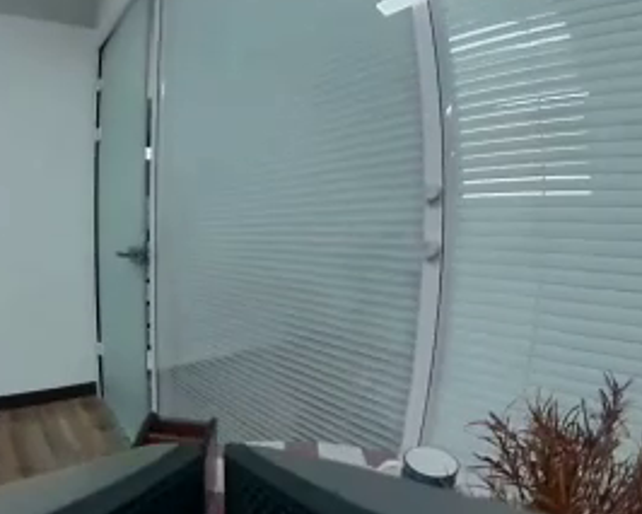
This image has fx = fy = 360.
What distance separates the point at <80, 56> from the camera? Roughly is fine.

183 centimetres

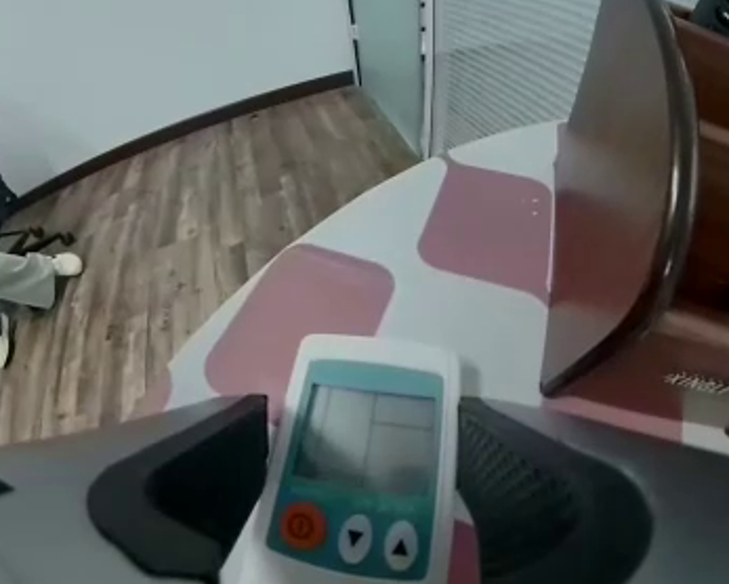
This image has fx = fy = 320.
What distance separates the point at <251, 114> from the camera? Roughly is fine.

175 centimetres

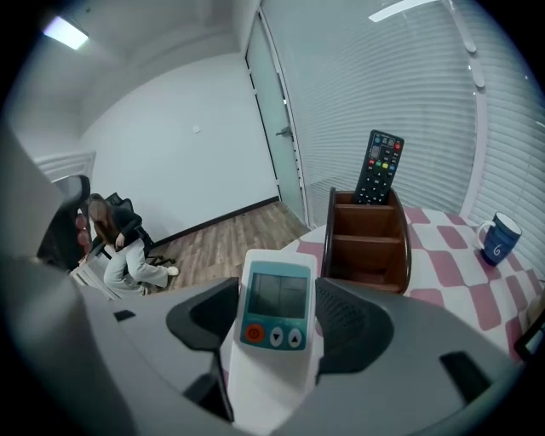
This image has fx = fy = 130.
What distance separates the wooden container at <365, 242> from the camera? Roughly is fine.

14 centimetres

